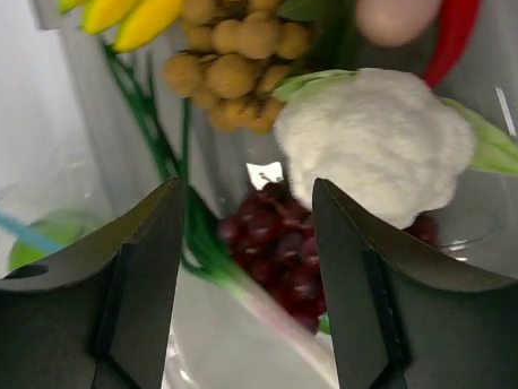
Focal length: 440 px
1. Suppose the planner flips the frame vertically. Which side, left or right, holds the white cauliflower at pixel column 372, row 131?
right
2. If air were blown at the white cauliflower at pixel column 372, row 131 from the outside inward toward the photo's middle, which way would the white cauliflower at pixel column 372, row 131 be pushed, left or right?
left
